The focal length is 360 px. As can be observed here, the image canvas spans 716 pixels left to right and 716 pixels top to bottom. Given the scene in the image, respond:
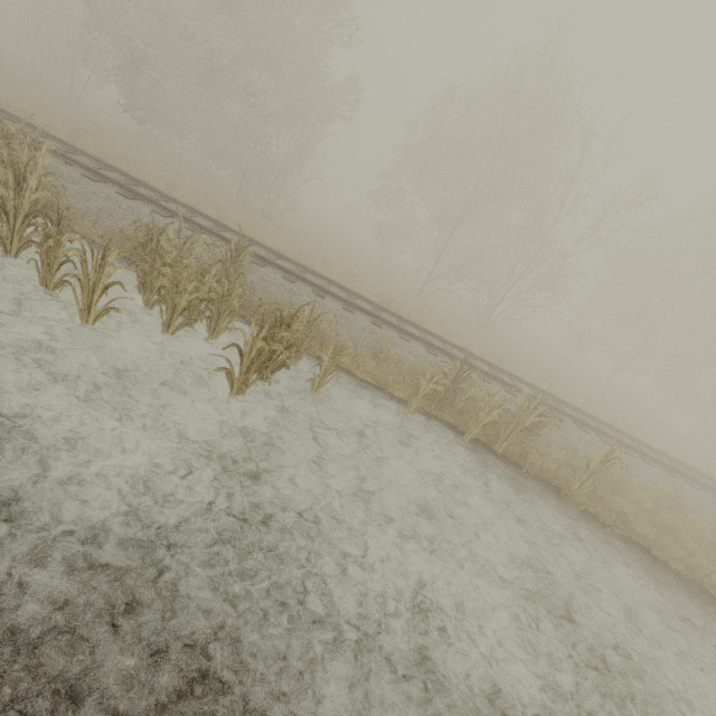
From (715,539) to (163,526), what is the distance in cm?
1341

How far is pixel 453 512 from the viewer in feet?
20.8

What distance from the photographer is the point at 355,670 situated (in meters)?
3.46

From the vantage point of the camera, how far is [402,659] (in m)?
3.77

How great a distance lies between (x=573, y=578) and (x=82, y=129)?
2319 centimetres

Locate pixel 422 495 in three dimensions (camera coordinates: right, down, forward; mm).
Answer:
(1141, 2430, 6348)

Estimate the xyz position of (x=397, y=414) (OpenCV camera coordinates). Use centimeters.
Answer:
(93, 133, 841)

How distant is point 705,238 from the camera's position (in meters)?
25.4

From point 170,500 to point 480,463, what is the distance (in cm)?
654

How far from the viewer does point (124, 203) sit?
379 inches

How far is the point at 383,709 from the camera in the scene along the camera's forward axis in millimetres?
3297

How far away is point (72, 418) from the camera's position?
4352 mm

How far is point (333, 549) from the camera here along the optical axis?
453 centimetres

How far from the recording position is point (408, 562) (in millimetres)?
4934

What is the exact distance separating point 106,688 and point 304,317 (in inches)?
220

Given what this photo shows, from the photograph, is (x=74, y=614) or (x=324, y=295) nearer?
(x=74, y=614)

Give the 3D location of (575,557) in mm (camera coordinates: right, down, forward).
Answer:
(4193, 3848, 6898)

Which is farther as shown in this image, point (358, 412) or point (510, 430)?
point (510, 430)

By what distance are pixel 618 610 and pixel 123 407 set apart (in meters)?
8.61

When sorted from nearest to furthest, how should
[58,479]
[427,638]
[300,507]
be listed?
1. [58,479]
2. [427,638]
3. [300,507]

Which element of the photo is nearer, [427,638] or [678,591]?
[427,638]

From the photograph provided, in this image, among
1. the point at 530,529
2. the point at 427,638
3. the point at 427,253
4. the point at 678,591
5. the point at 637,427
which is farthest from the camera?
the point at 427,253
